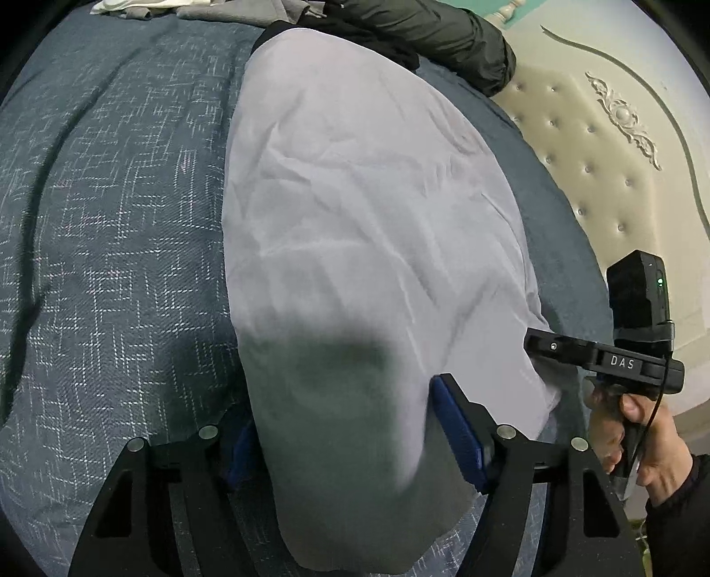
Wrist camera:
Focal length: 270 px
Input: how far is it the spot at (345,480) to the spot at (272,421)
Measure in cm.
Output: 3.3 cm or so.
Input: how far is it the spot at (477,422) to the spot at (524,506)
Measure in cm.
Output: 3.7 cm or so.
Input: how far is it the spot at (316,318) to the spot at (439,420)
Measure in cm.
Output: 6.1 cm or so.
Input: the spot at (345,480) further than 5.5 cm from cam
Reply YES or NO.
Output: YES
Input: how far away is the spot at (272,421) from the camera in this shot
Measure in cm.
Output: It's roughly 8.2 cm from the lens.
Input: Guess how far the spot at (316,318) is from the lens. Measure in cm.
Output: The spot at (316,318) sits about 9.5 cm away.
